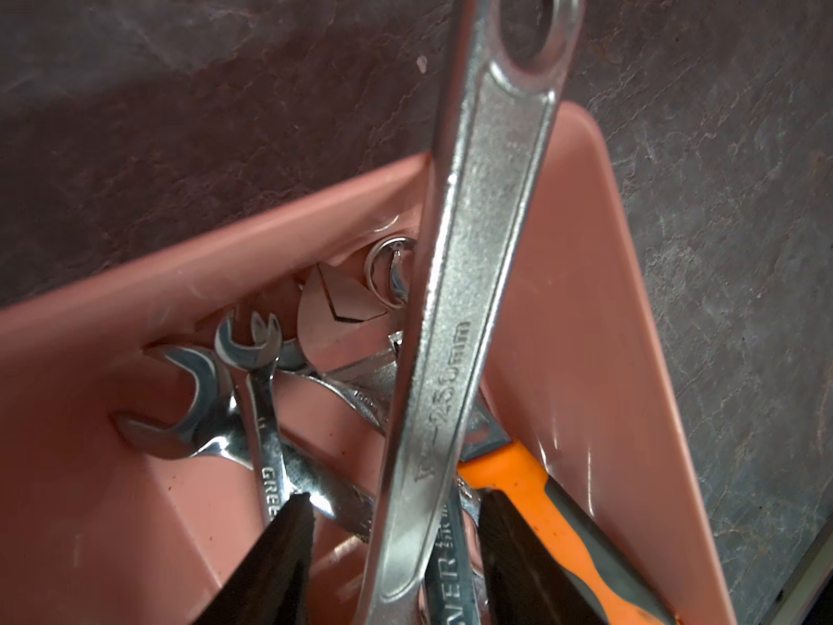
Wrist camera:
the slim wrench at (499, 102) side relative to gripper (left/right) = right
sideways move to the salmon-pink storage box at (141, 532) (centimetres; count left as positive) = +8.1
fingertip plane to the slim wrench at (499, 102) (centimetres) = 1.1
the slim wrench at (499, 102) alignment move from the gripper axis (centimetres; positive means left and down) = [-1.9, -9.1]
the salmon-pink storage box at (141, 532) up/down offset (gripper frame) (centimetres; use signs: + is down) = +2.2
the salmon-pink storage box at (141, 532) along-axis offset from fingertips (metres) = 0.007
